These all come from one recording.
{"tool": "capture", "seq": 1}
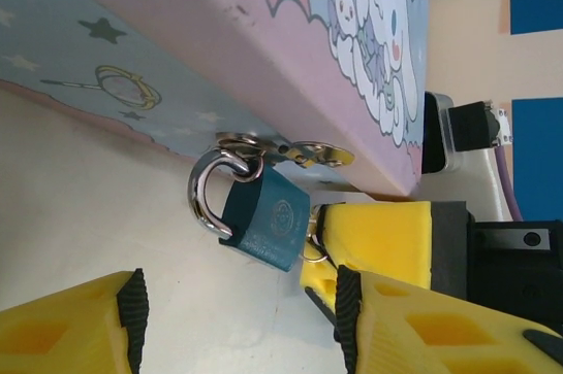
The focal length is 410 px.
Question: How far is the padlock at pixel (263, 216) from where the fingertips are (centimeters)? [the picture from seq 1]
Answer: 2.2

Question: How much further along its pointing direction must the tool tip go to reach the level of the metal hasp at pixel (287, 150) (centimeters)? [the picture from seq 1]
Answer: 2.3

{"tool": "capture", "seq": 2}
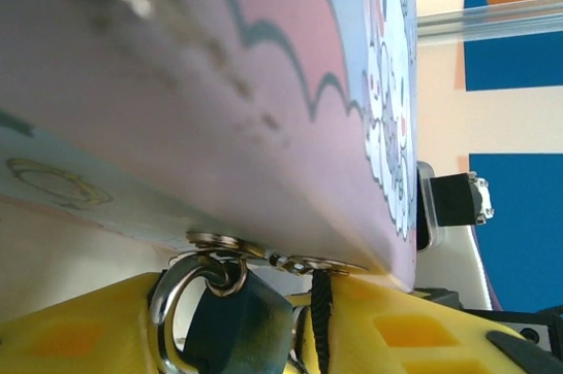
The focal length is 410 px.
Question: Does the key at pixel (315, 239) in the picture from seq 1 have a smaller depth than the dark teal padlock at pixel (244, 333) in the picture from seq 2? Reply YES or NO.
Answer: NO

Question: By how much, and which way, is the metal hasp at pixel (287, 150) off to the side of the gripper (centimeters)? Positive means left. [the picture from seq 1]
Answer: -1.2

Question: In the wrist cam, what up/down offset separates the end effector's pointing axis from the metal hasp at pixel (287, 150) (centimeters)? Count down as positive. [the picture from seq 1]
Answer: -2.5

